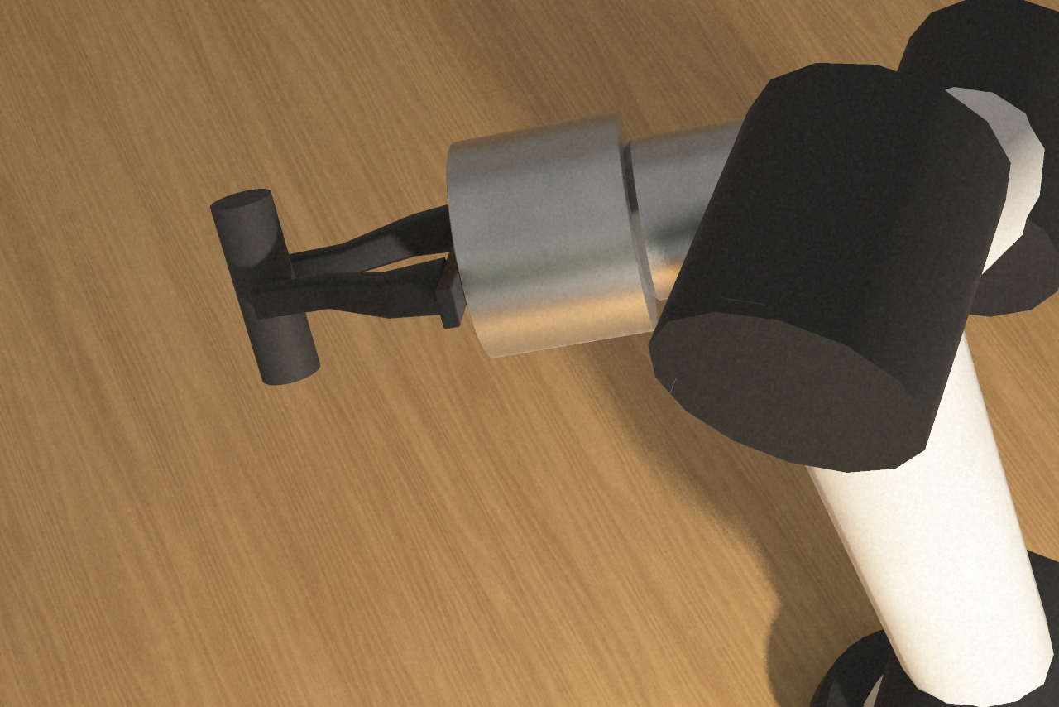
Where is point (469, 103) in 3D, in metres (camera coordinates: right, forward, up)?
(-0.036, 0.927, 0.152)

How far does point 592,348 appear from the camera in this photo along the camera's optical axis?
33.63 inches

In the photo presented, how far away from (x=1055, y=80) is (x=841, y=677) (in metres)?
0.33

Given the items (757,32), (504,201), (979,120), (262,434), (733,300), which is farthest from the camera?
(757,32)

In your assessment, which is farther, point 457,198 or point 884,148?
point 457,198

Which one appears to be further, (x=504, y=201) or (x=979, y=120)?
(x=504, y=201)

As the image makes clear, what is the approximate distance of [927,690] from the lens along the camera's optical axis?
1.967ft

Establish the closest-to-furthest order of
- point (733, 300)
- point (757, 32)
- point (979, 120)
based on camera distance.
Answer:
point (733, 300), point (979, 120), point (757, 32)

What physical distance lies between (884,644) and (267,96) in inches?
18.90

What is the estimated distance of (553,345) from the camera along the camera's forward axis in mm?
568

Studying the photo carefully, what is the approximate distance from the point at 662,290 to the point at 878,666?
0.921 feet

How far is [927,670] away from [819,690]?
17.1cm

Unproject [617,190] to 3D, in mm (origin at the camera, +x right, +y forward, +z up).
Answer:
(31, 530, 56)

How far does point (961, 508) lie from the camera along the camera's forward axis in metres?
0.48

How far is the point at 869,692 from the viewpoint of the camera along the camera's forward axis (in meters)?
0.73

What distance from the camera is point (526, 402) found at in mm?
839

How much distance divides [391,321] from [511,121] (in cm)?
15.2

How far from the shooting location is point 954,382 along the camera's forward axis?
0.44 meters

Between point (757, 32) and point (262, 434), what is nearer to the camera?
point (262, 434)

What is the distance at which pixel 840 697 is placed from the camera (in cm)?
73.4

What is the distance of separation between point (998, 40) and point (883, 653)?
33.3 centimetres

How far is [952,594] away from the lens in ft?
1.70

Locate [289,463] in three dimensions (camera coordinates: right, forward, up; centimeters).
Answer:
(-12.8, 82.1, -5.9)
